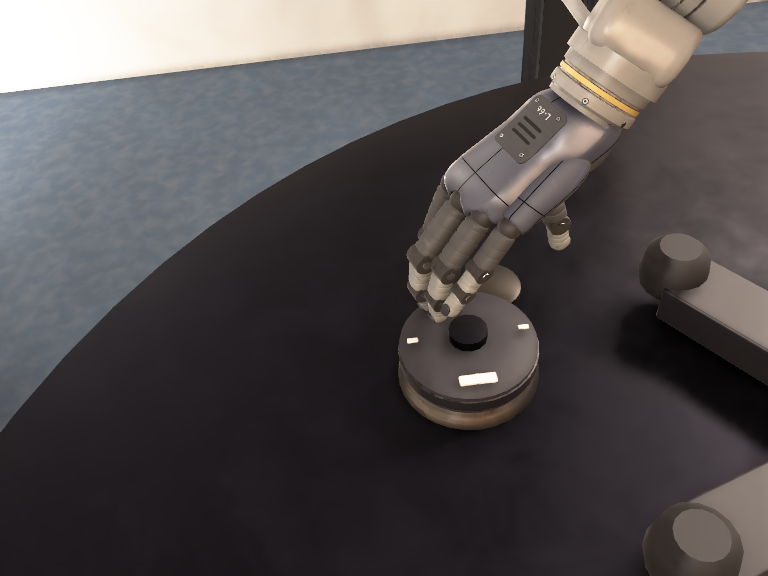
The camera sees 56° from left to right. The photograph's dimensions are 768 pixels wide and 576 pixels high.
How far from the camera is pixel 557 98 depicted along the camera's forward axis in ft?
1.479

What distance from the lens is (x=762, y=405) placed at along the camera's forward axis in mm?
504

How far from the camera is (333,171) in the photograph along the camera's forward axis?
737mm

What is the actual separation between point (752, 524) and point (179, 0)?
2.351 metres

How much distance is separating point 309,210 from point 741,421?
1.344 ft

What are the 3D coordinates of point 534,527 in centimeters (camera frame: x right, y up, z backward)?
(9.6, -15.2, -45.6)

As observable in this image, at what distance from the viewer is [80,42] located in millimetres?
2388

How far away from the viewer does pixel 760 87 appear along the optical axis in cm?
77.1

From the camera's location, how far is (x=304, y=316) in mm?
596

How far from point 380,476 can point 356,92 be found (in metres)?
1.970

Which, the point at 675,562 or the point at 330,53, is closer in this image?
the point at 675,562

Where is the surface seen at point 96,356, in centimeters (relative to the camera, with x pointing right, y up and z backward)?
(-23.7, -5.6, -59.1)

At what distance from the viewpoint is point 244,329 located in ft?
1.942

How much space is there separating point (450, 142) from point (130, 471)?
0.446 metres

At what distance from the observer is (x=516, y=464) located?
0.488 metres

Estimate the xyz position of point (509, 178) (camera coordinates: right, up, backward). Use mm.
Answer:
(78, 68, -448)

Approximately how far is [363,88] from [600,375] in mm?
1937

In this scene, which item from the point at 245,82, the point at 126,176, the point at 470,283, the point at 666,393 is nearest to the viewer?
the point at 470,283

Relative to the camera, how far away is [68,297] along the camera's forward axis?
69.50 inches

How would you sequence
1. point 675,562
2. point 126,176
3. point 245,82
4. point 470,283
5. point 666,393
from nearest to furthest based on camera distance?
point 675,562 < point 470,283 < point 666,393 < point 126,176 < point 245,82

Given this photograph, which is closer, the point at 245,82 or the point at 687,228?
the point at 687,228

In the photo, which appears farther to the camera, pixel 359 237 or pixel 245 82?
pixel 245 82

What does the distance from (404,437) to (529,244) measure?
0.222m
